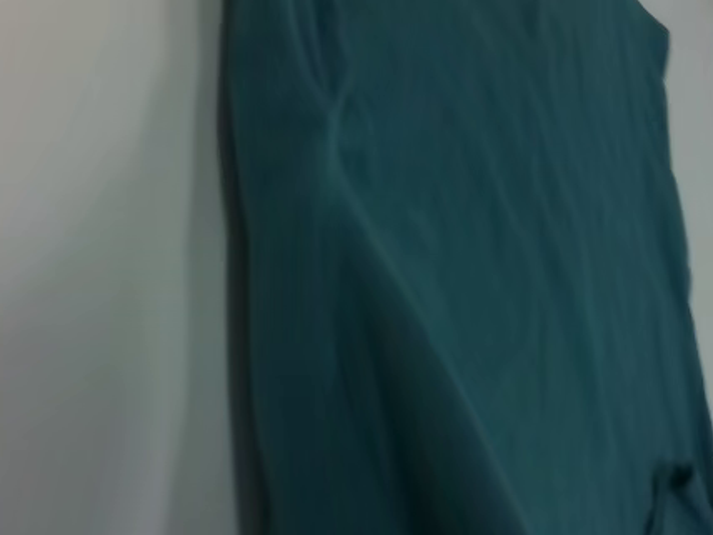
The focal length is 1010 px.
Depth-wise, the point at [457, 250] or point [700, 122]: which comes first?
point at [457, 250]
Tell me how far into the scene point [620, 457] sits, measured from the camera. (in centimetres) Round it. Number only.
49
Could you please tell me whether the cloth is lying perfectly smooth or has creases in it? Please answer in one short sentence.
The cloth has creases and folds in it.
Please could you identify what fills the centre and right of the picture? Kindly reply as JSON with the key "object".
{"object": "dark teal cloth"}
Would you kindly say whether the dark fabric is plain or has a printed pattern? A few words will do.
Plain, with no printed pattern
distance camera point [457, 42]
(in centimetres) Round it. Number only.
44
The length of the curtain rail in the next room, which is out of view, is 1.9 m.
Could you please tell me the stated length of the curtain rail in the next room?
1.9 m
